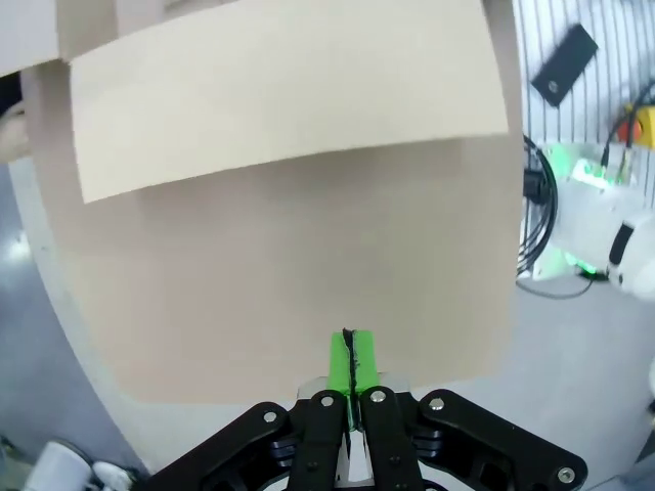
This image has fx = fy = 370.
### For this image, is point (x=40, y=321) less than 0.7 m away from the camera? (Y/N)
N

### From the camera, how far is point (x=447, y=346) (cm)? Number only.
46.5

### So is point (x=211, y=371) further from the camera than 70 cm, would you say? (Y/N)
N

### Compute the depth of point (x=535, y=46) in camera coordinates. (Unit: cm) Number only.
44.3

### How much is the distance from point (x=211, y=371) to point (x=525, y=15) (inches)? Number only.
27.7

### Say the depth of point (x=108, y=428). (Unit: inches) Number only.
71.7

